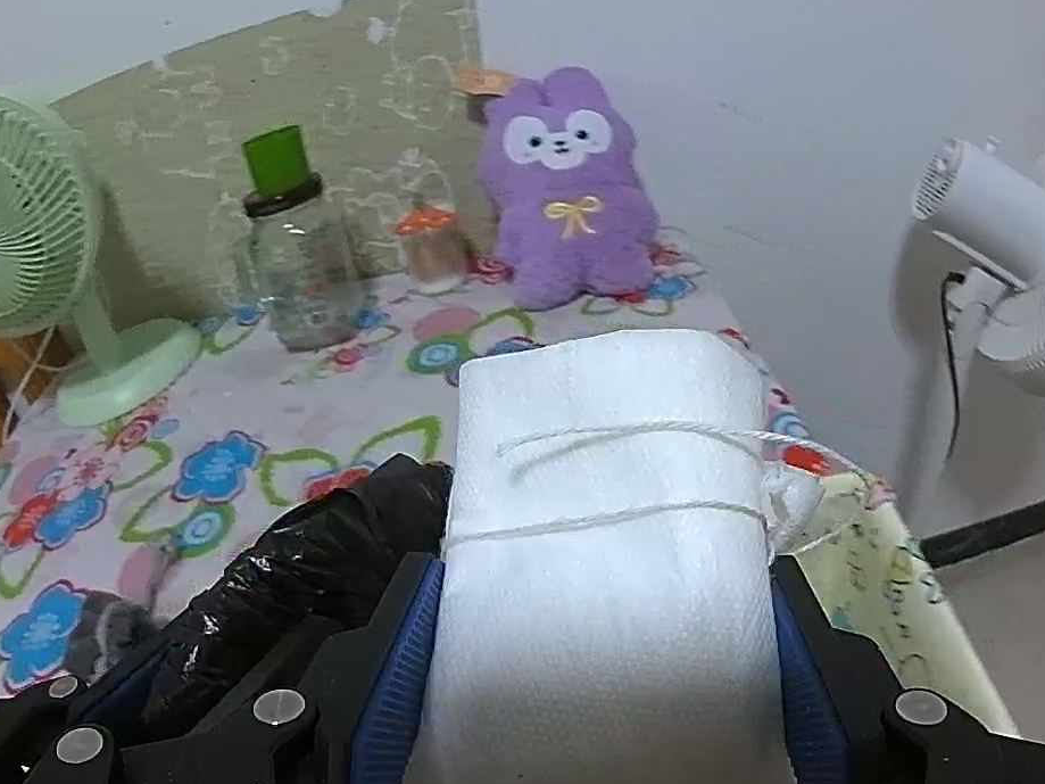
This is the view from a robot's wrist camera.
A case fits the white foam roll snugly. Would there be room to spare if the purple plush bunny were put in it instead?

no

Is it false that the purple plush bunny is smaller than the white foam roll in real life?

yes

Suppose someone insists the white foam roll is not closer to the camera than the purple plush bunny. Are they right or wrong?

wrong

